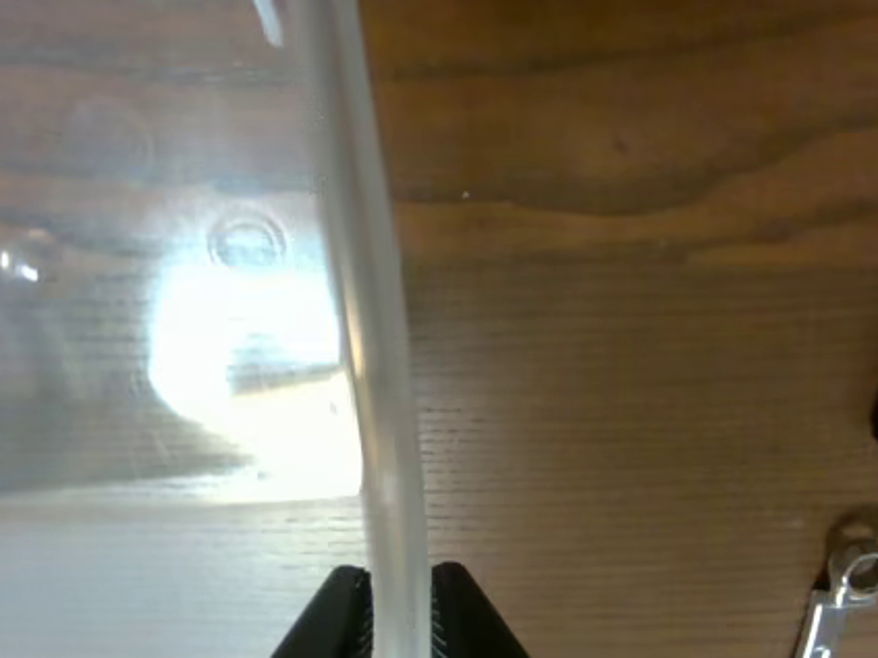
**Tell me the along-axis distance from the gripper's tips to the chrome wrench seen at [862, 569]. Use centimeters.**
10.5 cm.

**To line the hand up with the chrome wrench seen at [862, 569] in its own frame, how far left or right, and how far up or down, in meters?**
Shift 0.158 m to the right and 0.082 m down.

